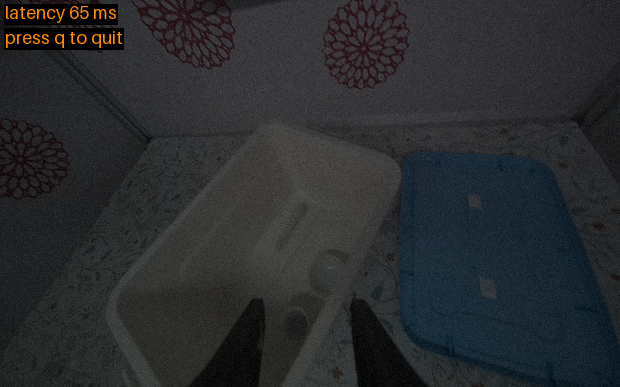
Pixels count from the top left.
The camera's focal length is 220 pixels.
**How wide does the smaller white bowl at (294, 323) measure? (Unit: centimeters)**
4.3

